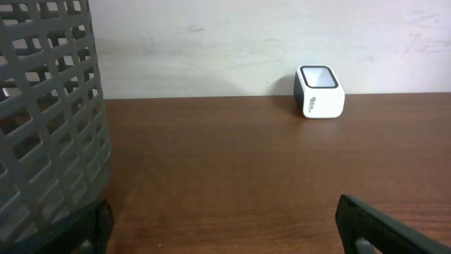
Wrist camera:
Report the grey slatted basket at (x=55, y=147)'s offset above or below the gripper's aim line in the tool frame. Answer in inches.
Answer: 1.6 in down.
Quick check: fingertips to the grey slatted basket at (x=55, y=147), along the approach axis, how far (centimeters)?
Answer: 11.8 cm.
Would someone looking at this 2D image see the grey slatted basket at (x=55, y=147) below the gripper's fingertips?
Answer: No.
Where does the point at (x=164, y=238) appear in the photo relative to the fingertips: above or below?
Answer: Below.
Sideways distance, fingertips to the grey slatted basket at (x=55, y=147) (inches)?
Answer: 6.5 in to the left.
